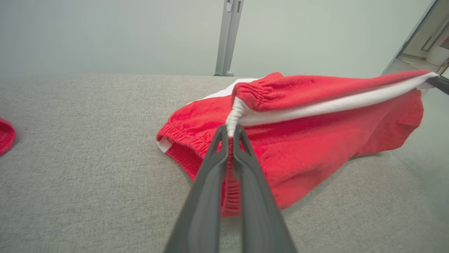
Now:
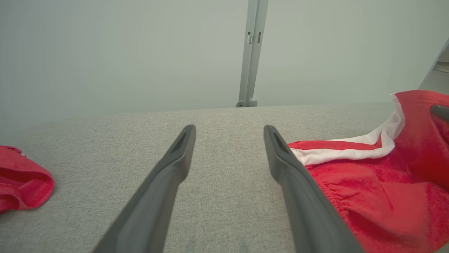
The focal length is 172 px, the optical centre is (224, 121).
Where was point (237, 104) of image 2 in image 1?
[214, 75]
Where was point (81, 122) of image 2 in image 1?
[43, 79]
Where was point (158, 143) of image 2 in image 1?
[128, 101]
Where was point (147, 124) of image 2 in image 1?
[116, 84]
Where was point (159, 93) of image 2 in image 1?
[131, 58]
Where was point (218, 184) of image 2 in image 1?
hidden
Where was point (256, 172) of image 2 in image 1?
hidden
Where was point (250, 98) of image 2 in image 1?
[227, 71]
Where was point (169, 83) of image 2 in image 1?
[142, 48]
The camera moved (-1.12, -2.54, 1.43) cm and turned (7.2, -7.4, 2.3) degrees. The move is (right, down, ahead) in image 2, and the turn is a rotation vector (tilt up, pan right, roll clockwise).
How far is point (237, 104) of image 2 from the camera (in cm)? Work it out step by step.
Same point in image 1: (214, 75)
Lens distortion: small
Without the rotation = (214, 75) rotated by (-7.2, 7.4, -2.3) degrees = (235, 98)
Parallax in y = 98 - 104 = -6 px, too small to triangulate
Estimated depth ≈ 72.8 cm
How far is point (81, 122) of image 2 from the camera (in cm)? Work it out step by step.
Same point in image 1: (43, 79)
Lens distortion: too large to triangulate
Estimated depth ≈ 32.8 cm
